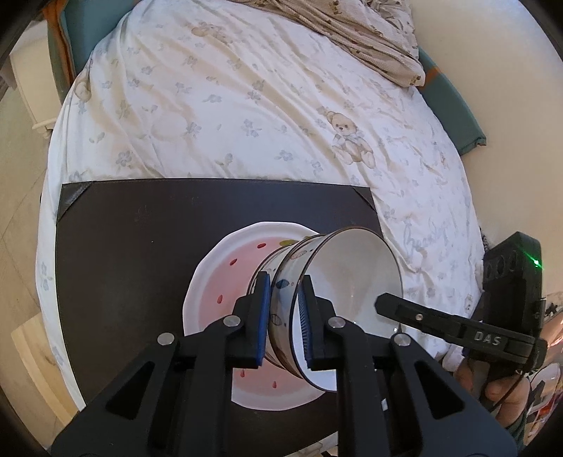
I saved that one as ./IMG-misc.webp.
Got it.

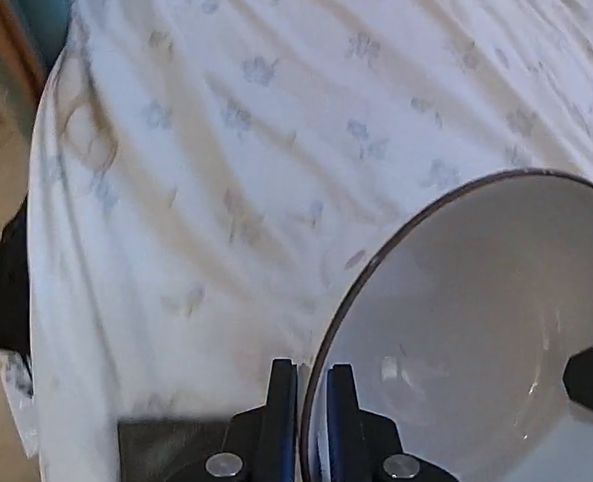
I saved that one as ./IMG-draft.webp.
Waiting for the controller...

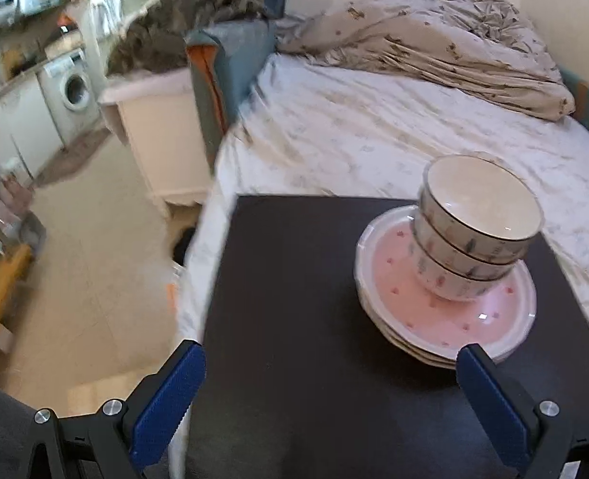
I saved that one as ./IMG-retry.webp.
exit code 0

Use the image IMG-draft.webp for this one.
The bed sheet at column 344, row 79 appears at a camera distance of 30.5 cm.
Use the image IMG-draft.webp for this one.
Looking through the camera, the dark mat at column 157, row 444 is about 22.0 cm away.
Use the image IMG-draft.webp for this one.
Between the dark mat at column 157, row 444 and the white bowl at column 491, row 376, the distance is 17.4 cm.
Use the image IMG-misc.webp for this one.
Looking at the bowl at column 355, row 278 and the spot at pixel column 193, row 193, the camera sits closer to the bowl at column 355, row 278.
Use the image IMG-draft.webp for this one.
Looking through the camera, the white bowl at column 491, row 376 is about 13.7 cm away.
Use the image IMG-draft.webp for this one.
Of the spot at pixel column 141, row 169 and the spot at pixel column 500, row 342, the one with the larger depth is the spot at pixel column 141, row 169.
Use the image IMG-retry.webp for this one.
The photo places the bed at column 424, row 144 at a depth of 52.3 cm.
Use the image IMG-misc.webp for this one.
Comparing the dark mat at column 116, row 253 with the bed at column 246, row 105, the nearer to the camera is the dark mat.
